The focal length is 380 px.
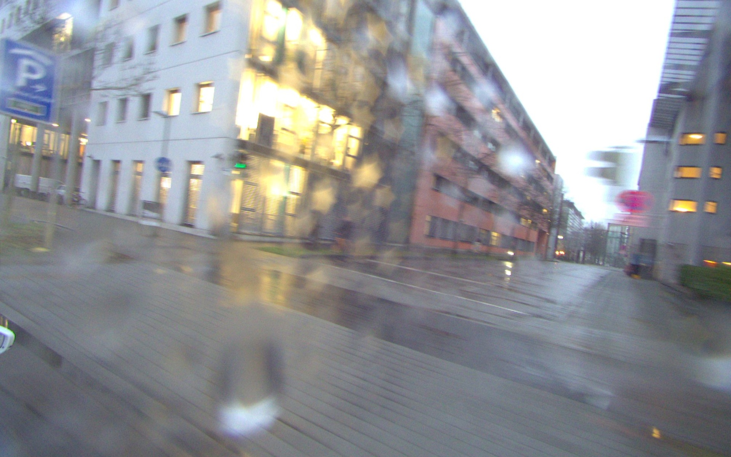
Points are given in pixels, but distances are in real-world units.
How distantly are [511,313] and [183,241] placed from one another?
453 inches

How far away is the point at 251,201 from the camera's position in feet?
56.3

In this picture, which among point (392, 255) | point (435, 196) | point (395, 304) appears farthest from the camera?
point (435, 196)

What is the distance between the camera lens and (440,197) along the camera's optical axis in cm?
3406

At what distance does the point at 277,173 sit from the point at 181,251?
35.9 feet

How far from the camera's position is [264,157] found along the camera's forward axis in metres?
17.4

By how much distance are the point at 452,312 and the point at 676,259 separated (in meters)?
36.7

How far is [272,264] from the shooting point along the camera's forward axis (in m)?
11.2

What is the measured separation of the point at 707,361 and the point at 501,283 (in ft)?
27.5

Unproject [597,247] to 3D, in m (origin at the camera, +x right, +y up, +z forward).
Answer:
(6.37, -0.23, 10.38)

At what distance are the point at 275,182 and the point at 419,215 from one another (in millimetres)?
15532

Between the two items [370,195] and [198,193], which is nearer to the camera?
[198,193]

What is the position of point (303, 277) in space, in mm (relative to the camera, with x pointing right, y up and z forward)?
(-1619, -944, 9594)

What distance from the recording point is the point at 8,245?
8.70 meters

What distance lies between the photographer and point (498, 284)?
1428 cm

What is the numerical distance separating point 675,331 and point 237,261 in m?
11.1

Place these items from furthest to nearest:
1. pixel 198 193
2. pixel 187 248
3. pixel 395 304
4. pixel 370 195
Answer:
pixel 370 195, pixel 198 193, pixel 187 248, pixel 395 304

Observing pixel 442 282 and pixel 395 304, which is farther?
pixel 442 282

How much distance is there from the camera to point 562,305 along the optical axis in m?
11.1

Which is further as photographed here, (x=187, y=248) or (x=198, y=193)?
(x=198, y=193)

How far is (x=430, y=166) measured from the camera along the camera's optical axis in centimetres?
3164

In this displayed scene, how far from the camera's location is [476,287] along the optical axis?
1232cm

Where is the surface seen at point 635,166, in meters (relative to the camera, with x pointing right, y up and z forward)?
(4.45, 1.15, 6.25)
